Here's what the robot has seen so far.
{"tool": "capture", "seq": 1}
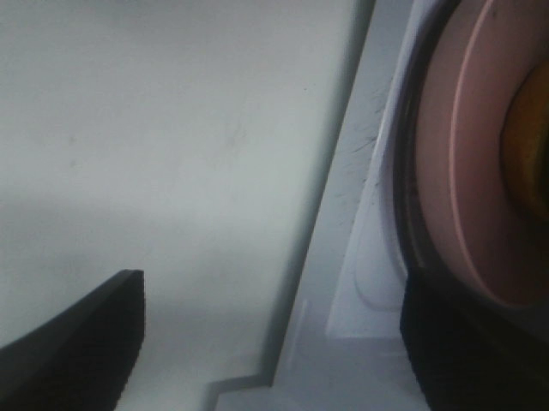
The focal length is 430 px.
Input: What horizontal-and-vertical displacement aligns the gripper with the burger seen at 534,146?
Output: 15.4cm right / 0.6cm up
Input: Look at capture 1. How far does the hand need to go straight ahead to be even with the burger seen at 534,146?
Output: 13.9cm
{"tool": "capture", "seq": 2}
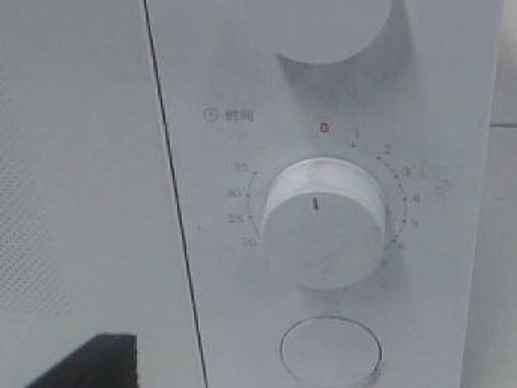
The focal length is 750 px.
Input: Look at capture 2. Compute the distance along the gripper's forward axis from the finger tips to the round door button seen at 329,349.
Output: 12.4cm
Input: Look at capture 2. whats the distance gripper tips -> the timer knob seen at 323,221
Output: 9.9cm
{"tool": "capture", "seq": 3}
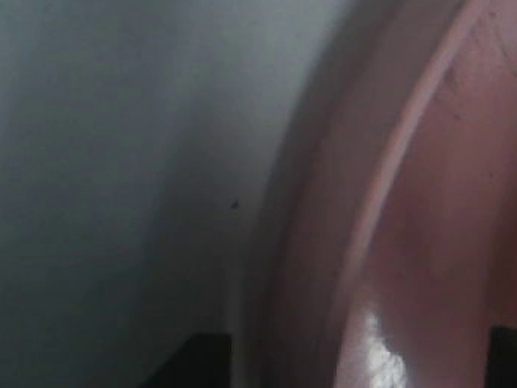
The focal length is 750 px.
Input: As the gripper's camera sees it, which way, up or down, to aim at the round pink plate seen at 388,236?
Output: up
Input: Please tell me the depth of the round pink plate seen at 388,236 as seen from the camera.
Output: 12.7cm
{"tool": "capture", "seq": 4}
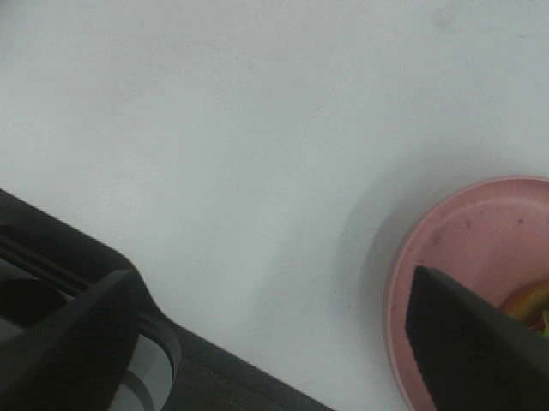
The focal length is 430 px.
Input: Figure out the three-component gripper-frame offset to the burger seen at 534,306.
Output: 18.5cm right / 11.4cm down / 14.8cm forward
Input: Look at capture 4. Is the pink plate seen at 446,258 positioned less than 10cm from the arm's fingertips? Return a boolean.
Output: false
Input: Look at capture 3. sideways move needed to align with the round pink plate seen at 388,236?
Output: 0.5cm right
